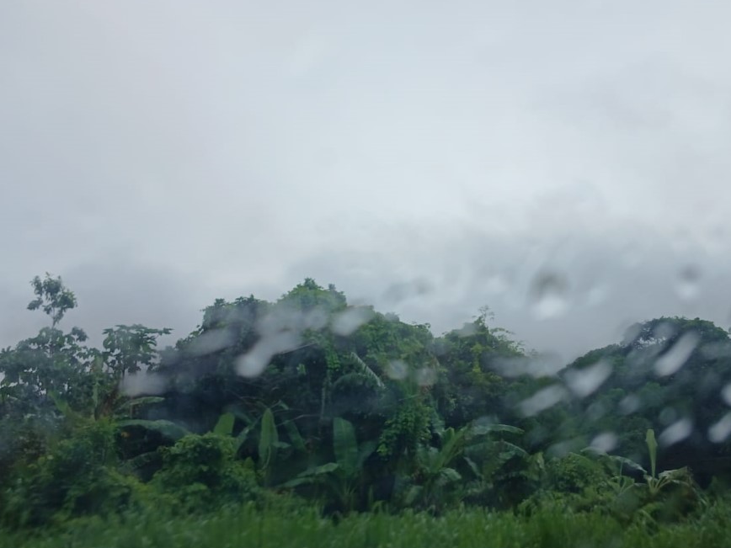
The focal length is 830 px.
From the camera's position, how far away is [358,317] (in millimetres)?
18137

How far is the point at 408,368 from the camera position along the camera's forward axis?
671 inches

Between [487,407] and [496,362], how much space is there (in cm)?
215

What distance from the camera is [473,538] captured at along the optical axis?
8.44 meters

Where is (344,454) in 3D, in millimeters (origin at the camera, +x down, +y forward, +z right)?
(3307, 15252, -394)

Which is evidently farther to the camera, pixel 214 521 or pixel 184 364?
pixel 184 364

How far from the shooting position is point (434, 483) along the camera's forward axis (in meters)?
15.9

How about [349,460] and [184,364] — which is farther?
[184,364]

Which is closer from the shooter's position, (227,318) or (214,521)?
(214,521)

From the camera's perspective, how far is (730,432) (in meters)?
21.3

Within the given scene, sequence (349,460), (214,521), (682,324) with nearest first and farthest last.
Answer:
(214,521) → (349,460) → (682,324)

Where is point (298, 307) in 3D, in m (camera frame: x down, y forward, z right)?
(0.72, 17.83, -1.43)

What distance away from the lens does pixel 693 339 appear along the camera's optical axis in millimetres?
23729

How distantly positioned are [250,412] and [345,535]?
9749mm

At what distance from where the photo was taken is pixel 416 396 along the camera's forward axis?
639 inches

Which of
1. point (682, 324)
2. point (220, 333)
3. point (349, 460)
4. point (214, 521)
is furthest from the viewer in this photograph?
point (682, 324)

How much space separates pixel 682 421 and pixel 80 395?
1553 centimetres

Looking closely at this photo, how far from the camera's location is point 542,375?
23594 millimetres

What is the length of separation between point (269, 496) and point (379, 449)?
3.33 meters

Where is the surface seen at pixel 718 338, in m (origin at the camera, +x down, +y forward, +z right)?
(1.81, 23.02, 9.83)

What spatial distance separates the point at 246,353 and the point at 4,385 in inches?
186

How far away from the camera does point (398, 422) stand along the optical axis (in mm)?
15711

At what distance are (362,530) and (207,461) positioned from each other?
5.41 metres
